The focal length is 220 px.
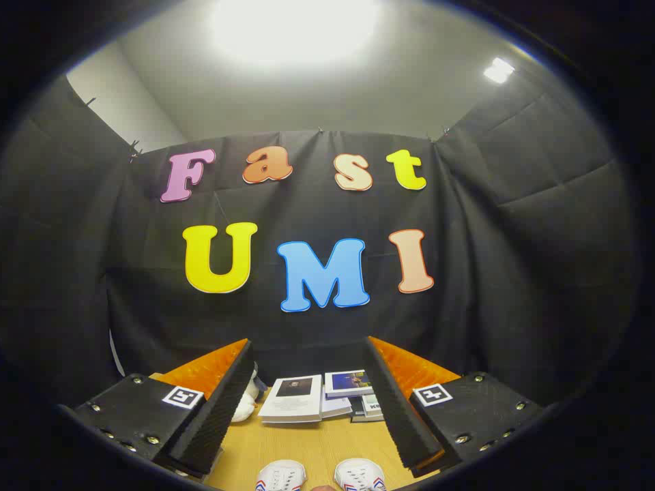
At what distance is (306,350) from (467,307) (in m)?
0.704

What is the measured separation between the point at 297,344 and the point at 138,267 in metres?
0.847

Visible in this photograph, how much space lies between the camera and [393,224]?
96.4cm

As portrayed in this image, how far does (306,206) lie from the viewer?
0.959 meters

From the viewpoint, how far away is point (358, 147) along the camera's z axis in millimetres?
1088

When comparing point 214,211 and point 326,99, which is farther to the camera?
point 326,99

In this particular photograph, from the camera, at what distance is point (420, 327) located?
84.3 centimetres

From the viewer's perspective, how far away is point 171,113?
5.742 feet

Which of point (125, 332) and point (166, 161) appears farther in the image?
point (166, 161)

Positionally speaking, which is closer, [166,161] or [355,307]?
[355,307]

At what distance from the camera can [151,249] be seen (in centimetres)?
82.2

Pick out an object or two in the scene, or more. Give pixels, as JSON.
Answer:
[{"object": "table", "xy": [309, 447]}]

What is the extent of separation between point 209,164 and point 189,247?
0.530 meters

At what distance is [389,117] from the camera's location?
2.141 m

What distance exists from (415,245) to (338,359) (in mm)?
637

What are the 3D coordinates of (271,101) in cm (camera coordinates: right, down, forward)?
(-56.1, -183.5, 191.7)

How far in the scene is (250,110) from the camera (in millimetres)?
2003

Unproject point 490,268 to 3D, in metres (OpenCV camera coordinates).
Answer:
(0.649, 0.094, 0.713)
